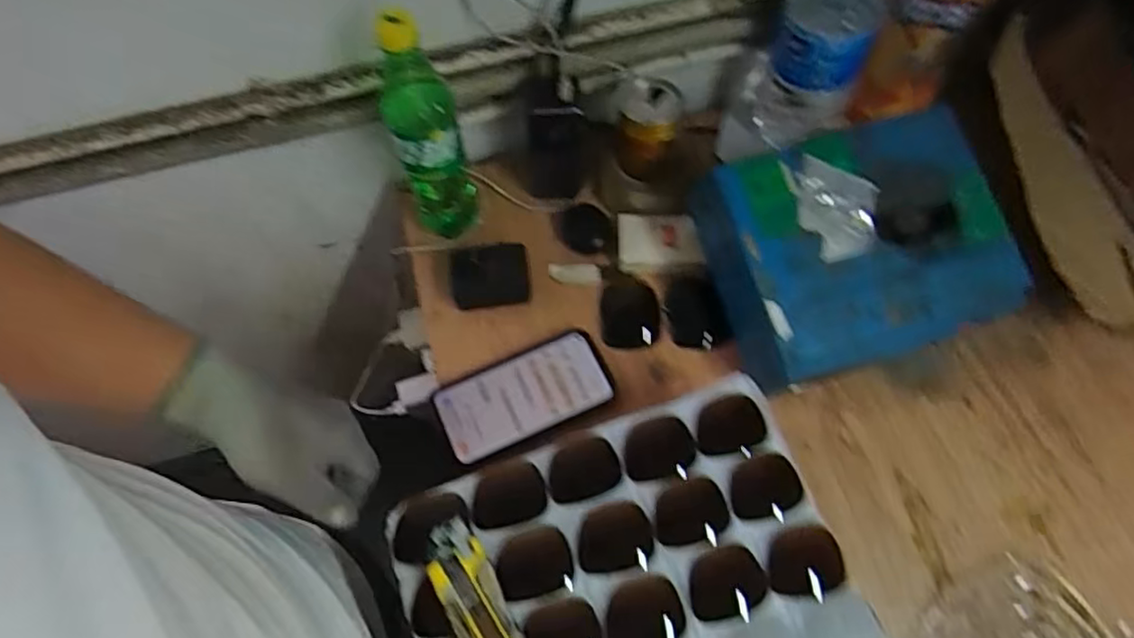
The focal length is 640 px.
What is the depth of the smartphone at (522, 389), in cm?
58.3
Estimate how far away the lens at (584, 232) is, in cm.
66.3
